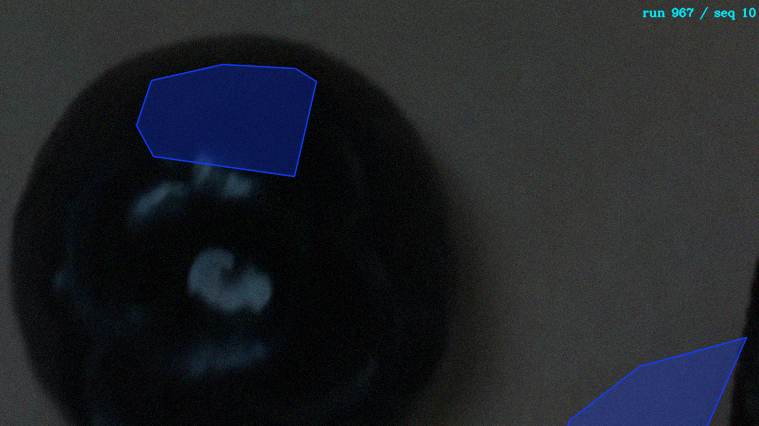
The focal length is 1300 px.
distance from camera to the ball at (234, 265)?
15.2cm.
